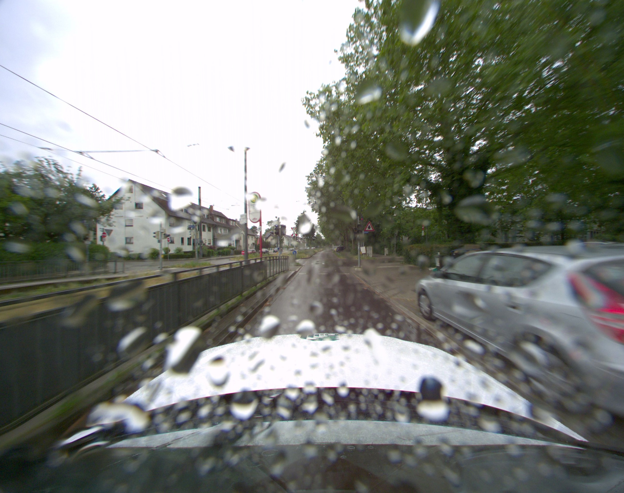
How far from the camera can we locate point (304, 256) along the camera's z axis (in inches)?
1286

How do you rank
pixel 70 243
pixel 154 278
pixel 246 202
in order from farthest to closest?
pixel 70 243 > pixel 154 278 > pixel 246 202

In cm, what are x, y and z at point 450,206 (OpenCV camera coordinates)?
(808, -230, 1411)

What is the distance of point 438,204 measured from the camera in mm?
13777

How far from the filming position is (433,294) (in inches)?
175

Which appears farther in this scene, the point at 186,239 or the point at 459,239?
the point at 186,239

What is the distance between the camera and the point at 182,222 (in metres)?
40.5

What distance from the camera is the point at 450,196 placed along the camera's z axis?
13.7 metres

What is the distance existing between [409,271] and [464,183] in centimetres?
530

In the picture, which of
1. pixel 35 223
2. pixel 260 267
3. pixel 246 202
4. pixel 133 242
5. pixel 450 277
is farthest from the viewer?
pixel 133 242

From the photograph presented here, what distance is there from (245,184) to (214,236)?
4949 cm

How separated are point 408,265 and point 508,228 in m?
23.2

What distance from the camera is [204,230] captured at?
47101mm

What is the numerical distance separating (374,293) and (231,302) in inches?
180

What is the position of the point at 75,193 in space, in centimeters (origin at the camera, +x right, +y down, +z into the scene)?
(-1796, -378, 1743)

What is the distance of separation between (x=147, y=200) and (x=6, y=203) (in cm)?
2425

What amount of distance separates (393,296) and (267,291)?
387cm

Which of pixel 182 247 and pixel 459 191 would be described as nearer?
pixel 459 191

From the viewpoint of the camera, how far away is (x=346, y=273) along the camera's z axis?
1337 cm

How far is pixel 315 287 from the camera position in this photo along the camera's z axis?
8810mm

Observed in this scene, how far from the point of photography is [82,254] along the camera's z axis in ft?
60.2

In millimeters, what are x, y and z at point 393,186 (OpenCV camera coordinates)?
(3013, -2237, 9108)

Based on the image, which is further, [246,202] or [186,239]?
[186,239]
